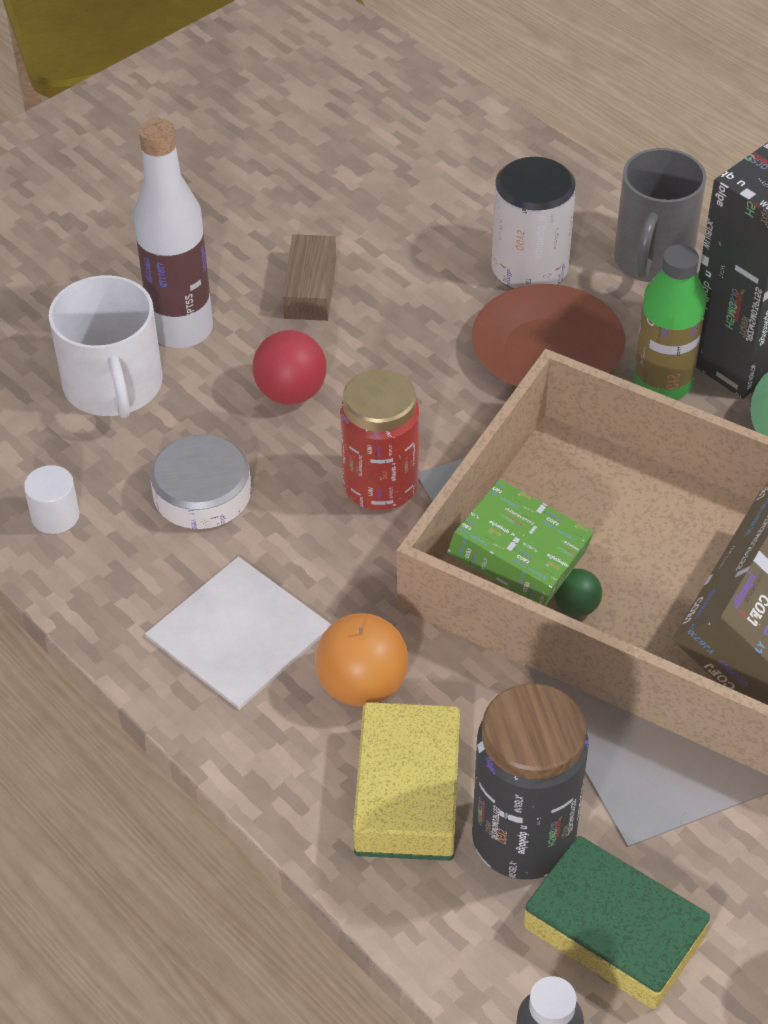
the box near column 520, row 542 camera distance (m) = 1.5
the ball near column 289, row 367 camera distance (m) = 1.7
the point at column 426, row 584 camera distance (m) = 1.5
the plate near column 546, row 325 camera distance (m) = 1.8
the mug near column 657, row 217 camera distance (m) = 1.8
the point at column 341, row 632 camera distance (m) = 1.5
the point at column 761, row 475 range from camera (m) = 1.6
